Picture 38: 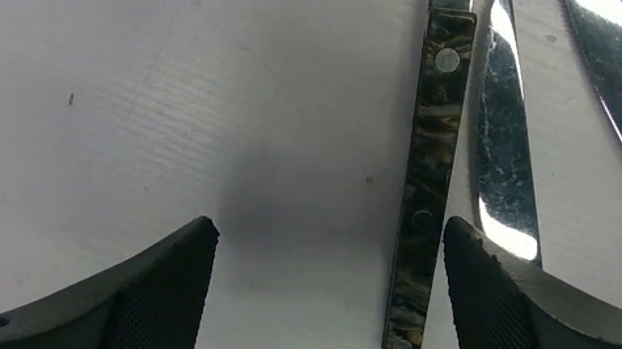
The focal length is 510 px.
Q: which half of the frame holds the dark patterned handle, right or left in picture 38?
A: right
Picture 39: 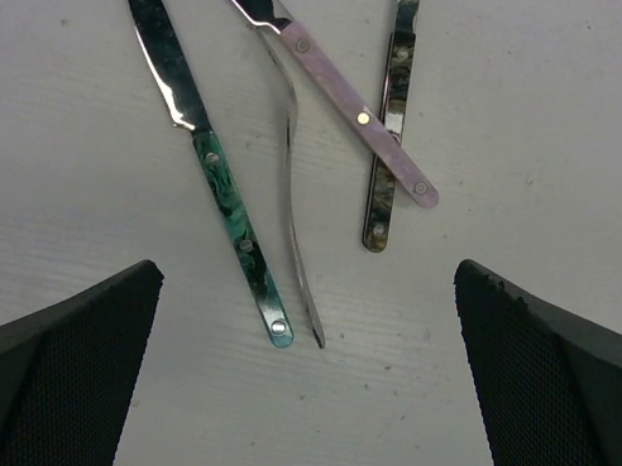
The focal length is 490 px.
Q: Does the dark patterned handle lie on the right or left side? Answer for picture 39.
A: left
